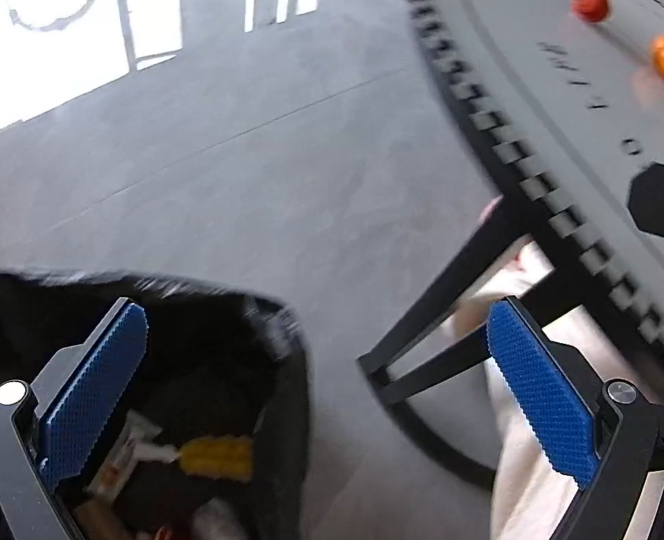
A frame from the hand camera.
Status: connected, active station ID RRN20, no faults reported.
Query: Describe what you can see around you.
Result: I'm looking down at a grey floor, with an open bin lined with a black bag at the lower left that has some rubbish and a yellow item in it. On the right is a grey tabletop with a checkered edge and black legs, with pale fabric below it. Bright light comes in at the upper left.
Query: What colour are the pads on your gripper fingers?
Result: The pads on my gripper fingers are blue.
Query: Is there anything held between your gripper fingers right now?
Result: No, my gripper is open and isn't holding anything.
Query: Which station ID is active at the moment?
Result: Station ID RRN20.
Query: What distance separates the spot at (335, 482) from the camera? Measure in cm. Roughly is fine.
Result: 47 cm.
